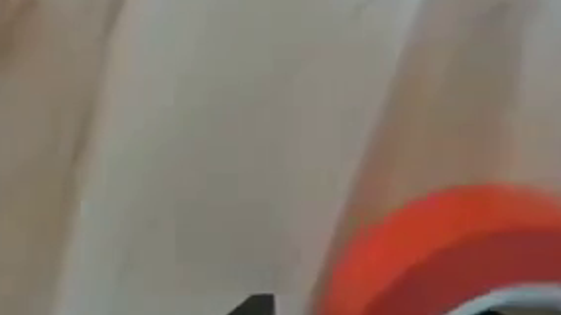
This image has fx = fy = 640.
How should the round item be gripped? Gently, by its rim.
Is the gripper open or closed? It can't be told from this view, as too little of the gripper is showing.
Can you tell how much farther the camera is from point [300, 276] than from the red tape roll at pixel [522, 241]? (in inches) It's 0.9 in deeper.
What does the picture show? A blurry close-up of a pale, wood-like surface with a red-orange, ring-shaped object, possibly a tape roll, partly in view at the lower right.
Work out how far point [225, 270] is from the red tape roll at pixel [522, 241]. (in inches) About 2.2 in apart.
